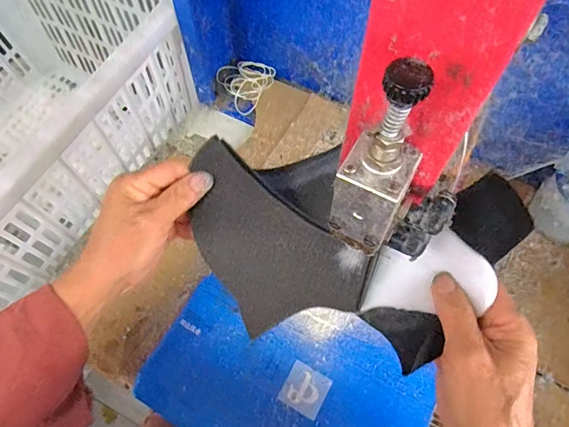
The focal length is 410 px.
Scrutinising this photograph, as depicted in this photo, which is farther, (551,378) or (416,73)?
(551,378)

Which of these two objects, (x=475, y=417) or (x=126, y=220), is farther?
(x=126, y=220)

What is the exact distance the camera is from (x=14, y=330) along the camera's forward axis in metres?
0.296

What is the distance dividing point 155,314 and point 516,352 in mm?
380

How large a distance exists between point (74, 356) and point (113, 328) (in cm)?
15.8

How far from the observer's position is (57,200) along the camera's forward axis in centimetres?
52.4

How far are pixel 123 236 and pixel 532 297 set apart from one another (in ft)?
1.552

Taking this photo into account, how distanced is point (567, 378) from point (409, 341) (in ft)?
0.922

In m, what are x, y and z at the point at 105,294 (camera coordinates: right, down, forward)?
(-0.146, 0.066, 0.331)

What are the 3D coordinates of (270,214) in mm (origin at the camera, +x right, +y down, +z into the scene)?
(-11, 1, 333)

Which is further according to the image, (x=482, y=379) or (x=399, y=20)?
(x=482, y=379)

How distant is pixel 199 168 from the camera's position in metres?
0.341

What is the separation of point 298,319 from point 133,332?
19.5 cm

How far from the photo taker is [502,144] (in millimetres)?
549

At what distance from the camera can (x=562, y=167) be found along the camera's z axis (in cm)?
47.2

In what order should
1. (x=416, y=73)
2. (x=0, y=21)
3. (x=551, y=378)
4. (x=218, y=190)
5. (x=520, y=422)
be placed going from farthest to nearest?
(x=0, y=21) > (x=551, y=378) > (x=218, y=190) > (x=520, y=422) > (x=416, y=73)

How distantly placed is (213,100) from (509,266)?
0.483m

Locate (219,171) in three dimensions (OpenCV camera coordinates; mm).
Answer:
(-54, -35, 340)

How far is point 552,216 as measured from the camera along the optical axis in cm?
50.3

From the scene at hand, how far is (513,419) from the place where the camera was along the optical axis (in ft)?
0.814

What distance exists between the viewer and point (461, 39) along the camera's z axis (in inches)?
6.18

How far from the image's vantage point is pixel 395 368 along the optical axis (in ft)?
1.479

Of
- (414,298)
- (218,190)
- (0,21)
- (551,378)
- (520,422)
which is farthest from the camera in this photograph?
(0,21)
